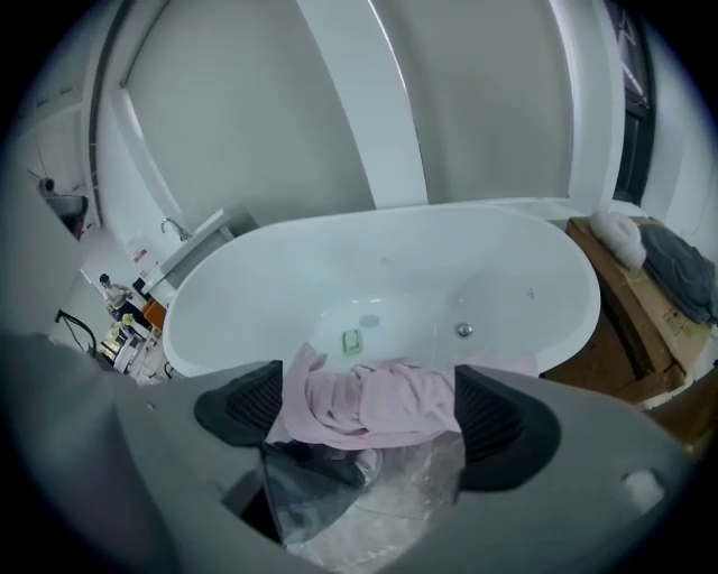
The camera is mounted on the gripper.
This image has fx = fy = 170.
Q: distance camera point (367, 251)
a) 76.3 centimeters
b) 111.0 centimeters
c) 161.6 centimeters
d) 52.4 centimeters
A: a
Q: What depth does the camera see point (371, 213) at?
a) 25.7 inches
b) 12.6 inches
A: a
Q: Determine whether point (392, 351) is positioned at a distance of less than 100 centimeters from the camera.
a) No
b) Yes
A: b
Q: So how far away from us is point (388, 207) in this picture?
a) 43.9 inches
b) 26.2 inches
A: b
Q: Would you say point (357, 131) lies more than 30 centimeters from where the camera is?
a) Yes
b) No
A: a
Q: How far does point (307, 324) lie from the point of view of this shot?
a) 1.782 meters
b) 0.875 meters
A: b
